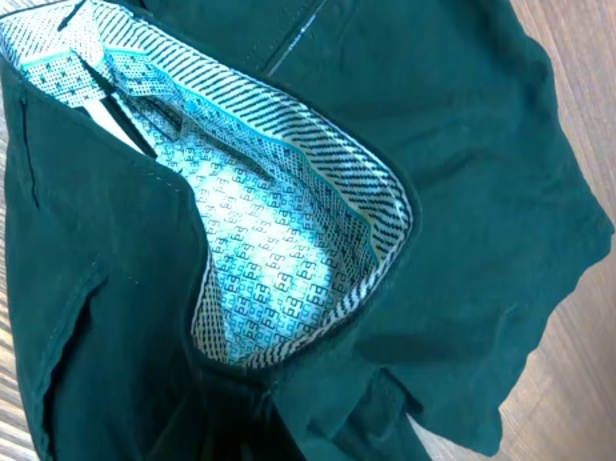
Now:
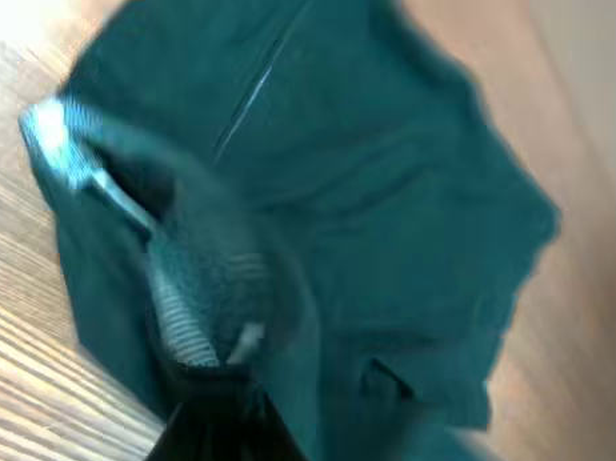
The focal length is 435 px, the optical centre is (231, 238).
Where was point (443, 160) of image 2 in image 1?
[499, 148]
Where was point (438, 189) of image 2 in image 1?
[489, 180]
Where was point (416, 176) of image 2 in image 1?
[468, 164]
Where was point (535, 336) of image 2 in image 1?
[572, 343]
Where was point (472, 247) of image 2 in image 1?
[519, 245]
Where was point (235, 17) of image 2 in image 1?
out of view
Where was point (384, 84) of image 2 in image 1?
[444, 57]
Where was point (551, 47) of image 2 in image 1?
out of view
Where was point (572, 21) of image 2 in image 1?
out of view
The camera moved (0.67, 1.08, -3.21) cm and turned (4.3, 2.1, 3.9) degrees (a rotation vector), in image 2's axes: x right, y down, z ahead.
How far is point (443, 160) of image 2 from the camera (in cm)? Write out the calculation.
Match in image 1: (499, 148)
Lens distortion: small
With the camera's turn undone = (499, 148) rotated by (-4.3, -2.1, -3.9) degrees = (469, 166)
Disparity in x = 469 − 443 = 26 px
Pixels from centre = 469 − 231 = 238 px
Depth = (focal length × move right − pixels from centre × move ahead) / disparity = (435 × 0.67 − 238 × (-3.21)) / 26 = (291.45 − (-763.98)) / 26 = 1055.43 / 26 = 40.6 cm
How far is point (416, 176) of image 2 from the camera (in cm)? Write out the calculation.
Match in image 1: (468, 164)
Lens distortion: small
With the camera's turn undone = (468, 164) rotated by (-4.3, -2.1, -3.9) degrees = (441, 183)
Disparity in x = 441 − 416 = 25 px
Pixels from centre = 441 − 231 = 210 px
Depth = (focal length × move right − pixels from centre × move ahead) / disparity = (435 × 0.67 − 210 × (-3.21)) / 25 = (291.45 − (-674.1)) / 25 = 965.55 / 25 = 38.6 cm
